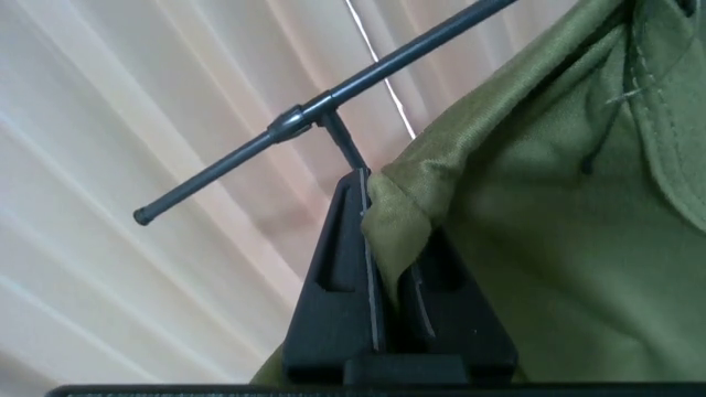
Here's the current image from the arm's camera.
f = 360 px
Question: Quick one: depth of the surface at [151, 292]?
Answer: approx. 0.873 meters

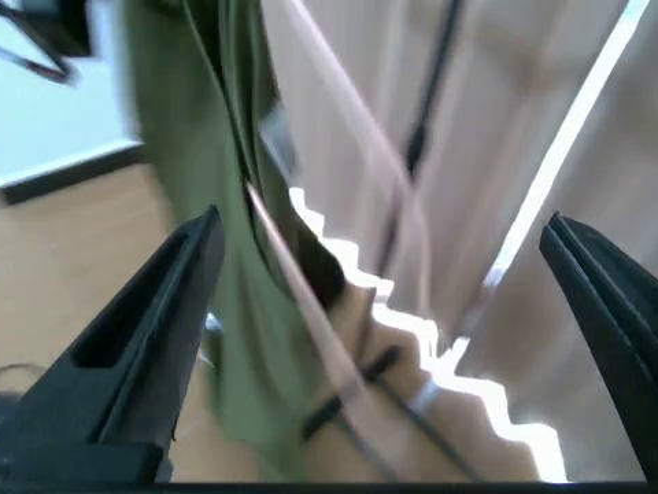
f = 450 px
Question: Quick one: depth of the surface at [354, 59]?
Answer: approx. 0.917 meters

